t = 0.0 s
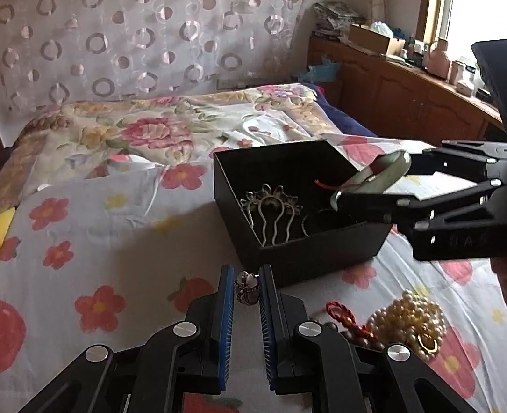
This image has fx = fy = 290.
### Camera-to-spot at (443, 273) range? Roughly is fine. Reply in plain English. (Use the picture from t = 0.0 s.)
The scene depth at the spot at (443, 273) is 9 inches.

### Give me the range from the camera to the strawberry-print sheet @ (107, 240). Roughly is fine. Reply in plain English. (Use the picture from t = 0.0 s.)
The camera sees the strawberry-print sheet @ (107, 240) at a depth of 10 inches.

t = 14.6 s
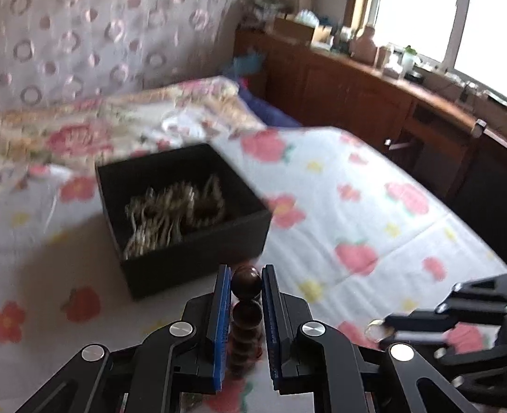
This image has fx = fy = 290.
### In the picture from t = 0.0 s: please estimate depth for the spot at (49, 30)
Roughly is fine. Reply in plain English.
The camera sees the spot at (49, 30) at a depth of 49 inches.

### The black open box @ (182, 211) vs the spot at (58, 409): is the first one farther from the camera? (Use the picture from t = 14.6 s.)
Yes.

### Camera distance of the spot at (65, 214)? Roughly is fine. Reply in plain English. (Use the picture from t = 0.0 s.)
The camera sees the spot at (65, 214) at a depth of 11 inches.

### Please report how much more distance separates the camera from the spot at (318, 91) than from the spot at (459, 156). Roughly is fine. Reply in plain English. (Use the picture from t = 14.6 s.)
Behind the spot at (459, 156), at a greater camera distance, sits the spot at (318, 91), by 22 inches.

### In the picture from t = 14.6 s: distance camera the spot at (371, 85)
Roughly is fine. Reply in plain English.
The camera is separated from the spot at (371, 85) by 51 inches.

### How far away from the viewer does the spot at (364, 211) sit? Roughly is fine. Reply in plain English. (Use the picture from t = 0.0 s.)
The estimated depth of the spot at (364, 211) from the camera is 7 inches.

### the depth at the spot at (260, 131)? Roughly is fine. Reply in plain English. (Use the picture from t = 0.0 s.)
In camera coordinates, the spot at (260, 131) has a depth of 41 inches.

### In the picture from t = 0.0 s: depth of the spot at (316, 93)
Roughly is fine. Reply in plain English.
The distance between the lens and the spot at (316, 93) is 53 inches.

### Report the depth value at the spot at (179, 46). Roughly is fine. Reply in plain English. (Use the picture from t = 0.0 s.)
The depth of the spot at (179, 46) is 67 inches.

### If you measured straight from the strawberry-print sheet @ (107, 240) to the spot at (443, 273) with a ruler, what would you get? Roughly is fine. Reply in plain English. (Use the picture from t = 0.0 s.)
Measured point to point, the strawberry-print sheet @ (107, 240) and the spot at (443, 273) are 13 inches apart.

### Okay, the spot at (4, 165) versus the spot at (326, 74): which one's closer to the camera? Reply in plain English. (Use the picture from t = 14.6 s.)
Checking the spot at (4, 165) against the spot at (326, 74), the one with less depth is the spot at (4, 165).

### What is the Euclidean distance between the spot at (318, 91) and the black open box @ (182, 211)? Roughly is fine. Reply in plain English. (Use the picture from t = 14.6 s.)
The Euclidean distance from the spot at (318, 91) to the black open box @ (182, 211) measures 61 inches.

